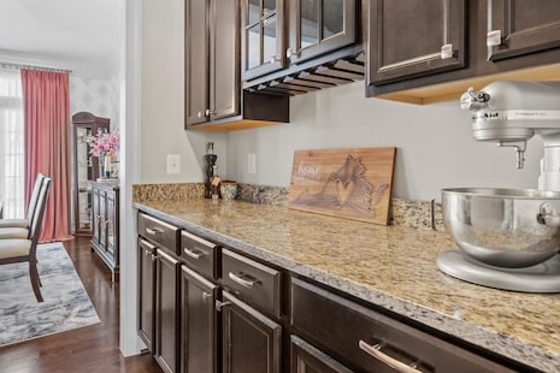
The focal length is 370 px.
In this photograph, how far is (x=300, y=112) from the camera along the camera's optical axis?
6.40 ft

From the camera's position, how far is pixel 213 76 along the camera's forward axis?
2.07 meters

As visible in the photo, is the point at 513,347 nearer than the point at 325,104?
Yes

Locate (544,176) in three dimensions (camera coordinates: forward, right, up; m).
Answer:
(0.87, 0.61, 0.03)

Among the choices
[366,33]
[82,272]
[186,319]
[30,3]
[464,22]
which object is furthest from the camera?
[82,272]

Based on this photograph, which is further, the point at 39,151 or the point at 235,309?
the point at 39,151

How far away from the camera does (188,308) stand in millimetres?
1577

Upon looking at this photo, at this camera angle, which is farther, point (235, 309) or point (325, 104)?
point (325, 104)

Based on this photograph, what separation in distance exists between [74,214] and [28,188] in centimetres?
74

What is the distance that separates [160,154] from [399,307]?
6.53 ft

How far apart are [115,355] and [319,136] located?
1821 mm

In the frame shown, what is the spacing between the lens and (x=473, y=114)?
84cm

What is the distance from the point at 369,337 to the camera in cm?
78

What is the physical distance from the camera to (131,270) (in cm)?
229

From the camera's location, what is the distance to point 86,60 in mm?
4931

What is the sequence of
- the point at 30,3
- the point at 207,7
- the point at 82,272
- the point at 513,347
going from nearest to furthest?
1. the point at 513,347
2. the point at 207,7
3. the point at 30,3
4. the point at 82,272

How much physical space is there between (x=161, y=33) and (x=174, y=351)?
6.26ft

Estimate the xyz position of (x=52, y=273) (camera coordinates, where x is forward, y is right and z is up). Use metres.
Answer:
(3.72, -2.37, -0.90)

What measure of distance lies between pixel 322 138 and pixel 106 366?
180 cm

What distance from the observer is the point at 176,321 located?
169 cm

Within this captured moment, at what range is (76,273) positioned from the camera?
3.74 m

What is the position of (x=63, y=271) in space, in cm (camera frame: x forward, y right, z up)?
(382, -231, -90)

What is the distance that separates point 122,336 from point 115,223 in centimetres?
149
